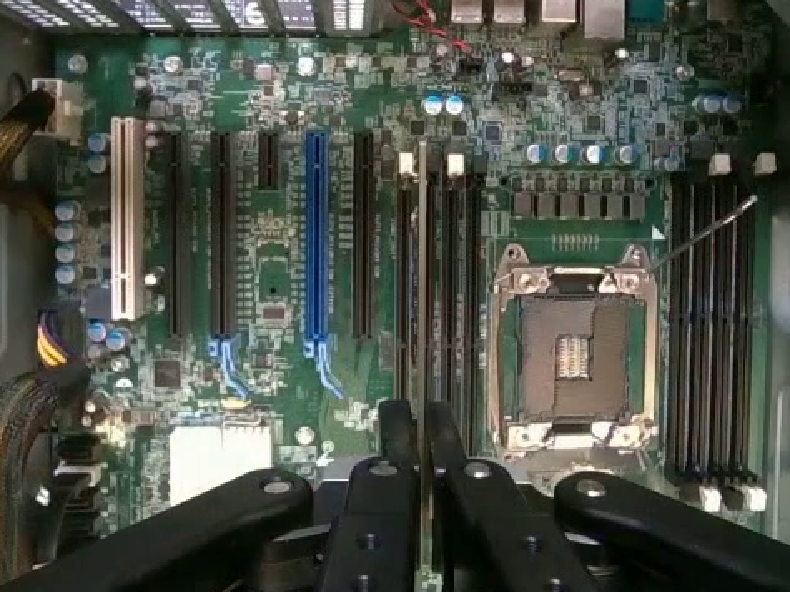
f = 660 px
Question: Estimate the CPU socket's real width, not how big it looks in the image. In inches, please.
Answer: Somewhere near 3.0 inches.

